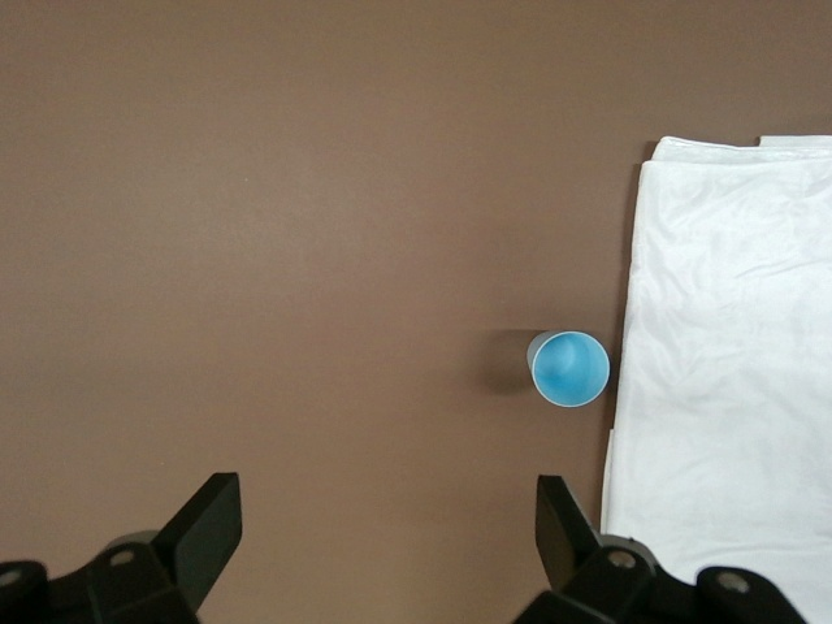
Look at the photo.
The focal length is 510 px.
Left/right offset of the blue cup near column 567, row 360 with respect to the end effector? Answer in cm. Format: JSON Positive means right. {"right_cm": 17.8}
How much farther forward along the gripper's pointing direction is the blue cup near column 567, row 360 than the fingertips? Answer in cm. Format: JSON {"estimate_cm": 41.2}
